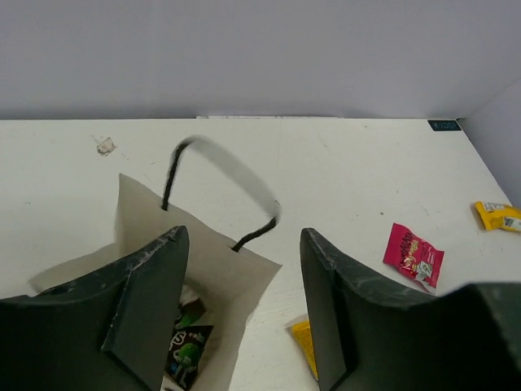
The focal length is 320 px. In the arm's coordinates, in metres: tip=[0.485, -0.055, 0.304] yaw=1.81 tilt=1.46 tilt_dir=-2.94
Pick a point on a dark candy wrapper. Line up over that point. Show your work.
Dark candy wrapper: pixel (189, 341)
Where the gripper would land: (171, 334)
Gap right in the image ≈ 0.018 m
Gap up in the image ≈ -0.011 m
Image right, in the arm's axes = (cos(yaw), sin(yaw)) = (cos(1.81), sin(1.81)) = (-0.237, 0.972)
Image up, in the arm's axes = (-sin(yaw), cos(yaw)) = (-0.972, -0.237)
Move = gap right × image right + gap up × image up = 0.018 × (-0.237, 0.972) + (-0.011) × (-0.972, -0.237) = (0.006, 0.020) m
New position = tip + move = (0.485, -0.055) + (0.006, 0.020) = (0.491, -0.035) m
Length of the move = √(0.006² + 0.020²) = 0.021 m
Lined up already (within 0.02 m)? 0.021 ≥ 0.02, so no
